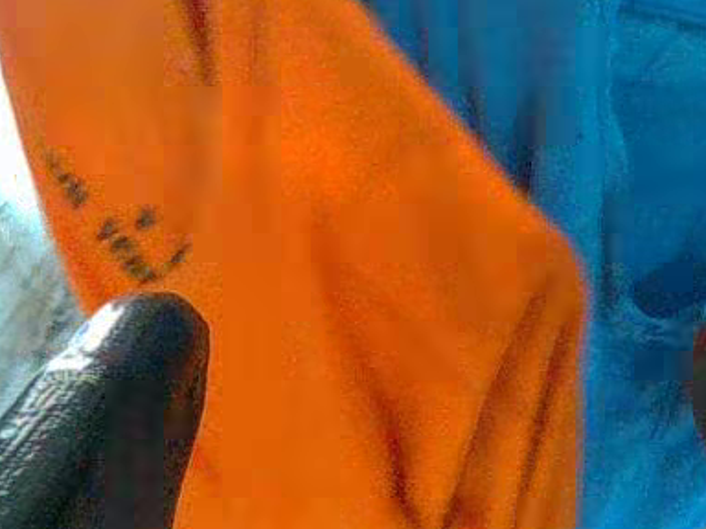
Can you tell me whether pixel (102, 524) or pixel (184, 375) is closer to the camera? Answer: pixel (102, 524)
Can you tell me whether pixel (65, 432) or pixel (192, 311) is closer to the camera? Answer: pixel (65, 432)
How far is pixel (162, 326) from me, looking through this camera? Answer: 3.5 in
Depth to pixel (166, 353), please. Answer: 3.4 in
